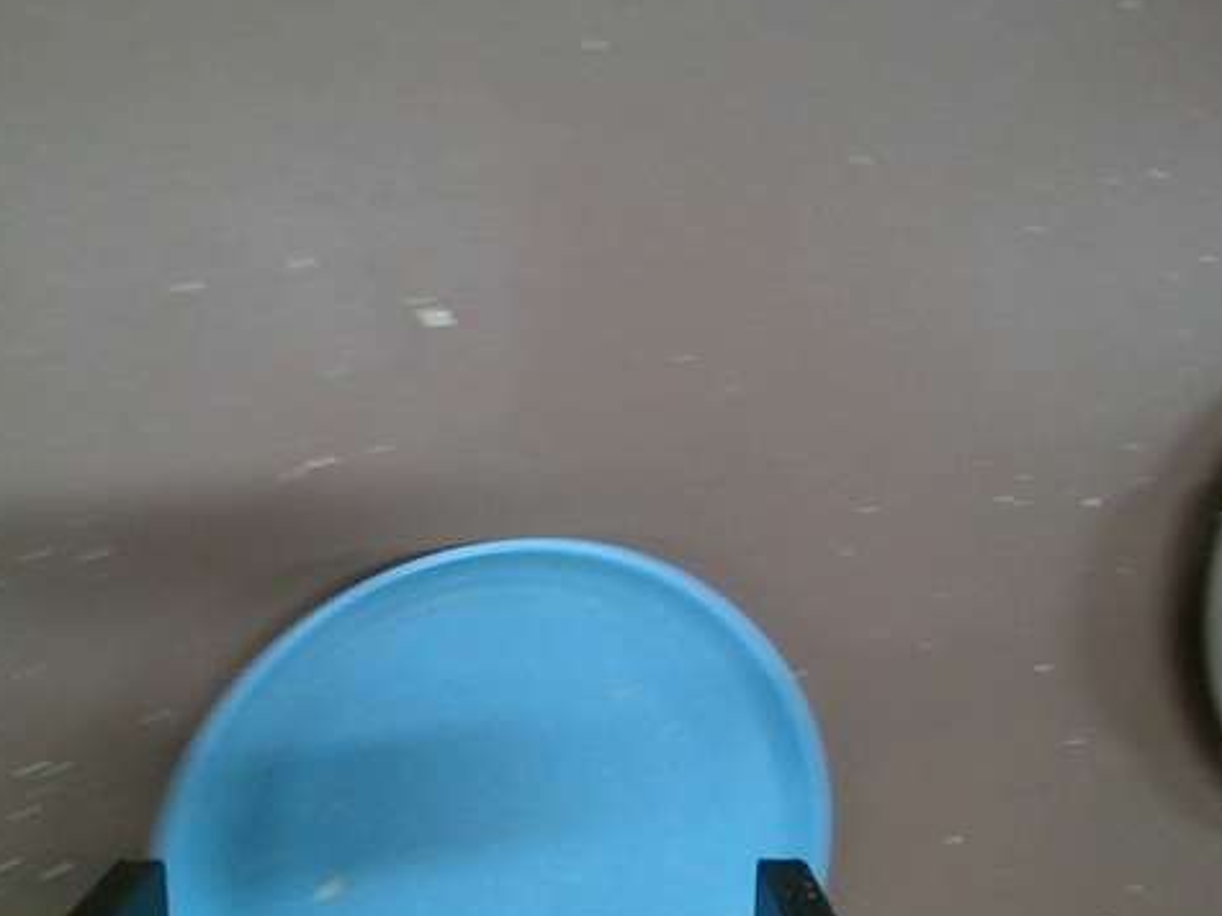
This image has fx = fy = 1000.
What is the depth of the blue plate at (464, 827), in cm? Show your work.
Real size ≈ 19.9 cm
Edges: (160, 825), (829, 825)
Size in the image = 829 - 160 = 669 px
Distance = focal length * real size / size in the image = 1000 * 19.9 / 669 = 29.7 cm
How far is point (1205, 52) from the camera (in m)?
0.36
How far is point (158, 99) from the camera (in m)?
0.26
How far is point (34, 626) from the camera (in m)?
0.26
